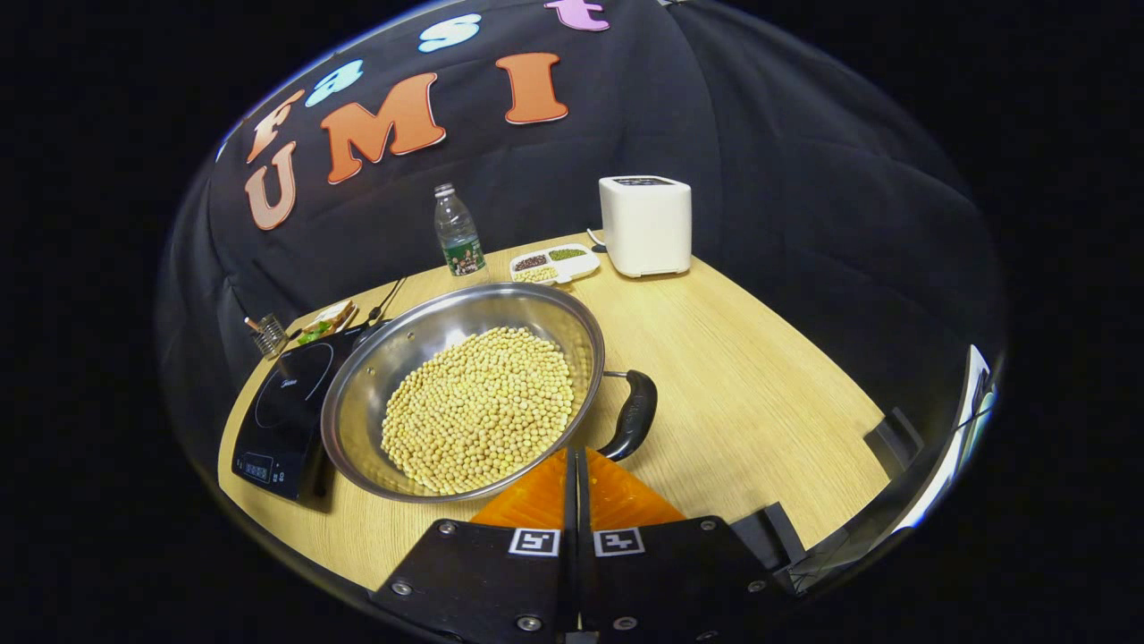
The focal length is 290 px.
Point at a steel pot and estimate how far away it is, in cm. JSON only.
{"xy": [357, 411], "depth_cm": 22.9}
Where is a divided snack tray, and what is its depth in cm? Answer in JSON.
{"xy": [554, 264], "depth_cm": 52.2}
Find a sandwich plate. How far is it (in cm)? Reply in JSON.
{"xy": [328, 320], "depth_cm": 43.8}
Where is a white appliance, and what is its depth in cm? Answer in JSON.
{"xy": [645, 224], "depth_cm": 38.2}
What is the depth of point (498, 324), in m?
0.354
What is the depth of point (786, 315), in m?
0.690
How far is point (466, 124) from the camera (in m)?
0.516
